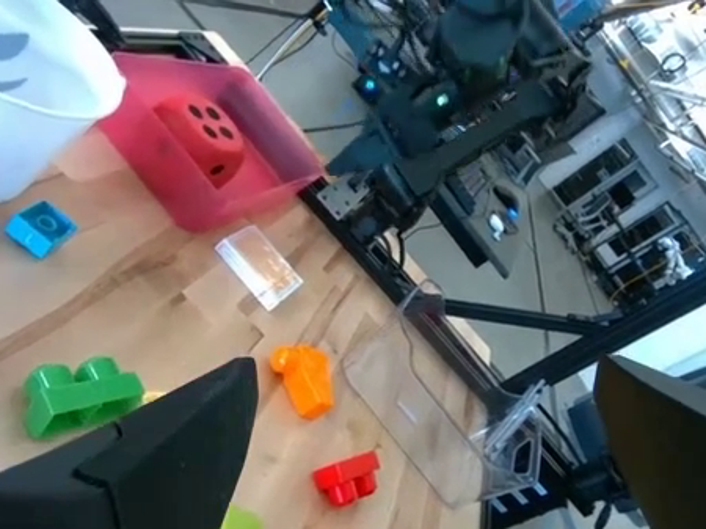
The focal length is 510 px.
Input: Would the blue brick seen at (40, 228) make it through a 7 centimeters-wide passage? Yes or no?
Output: yes
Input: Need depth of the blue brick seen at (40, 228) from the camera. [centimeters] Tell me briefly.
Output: 37.6 centimeters.
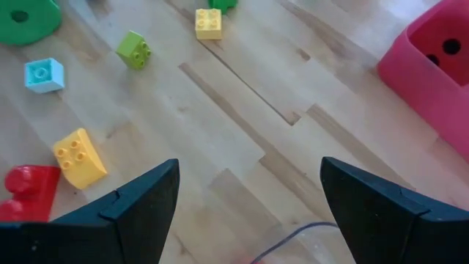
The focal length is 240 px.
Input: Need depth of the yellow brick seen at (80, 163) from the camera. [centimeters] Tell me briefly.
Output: 25.2 centimeters.
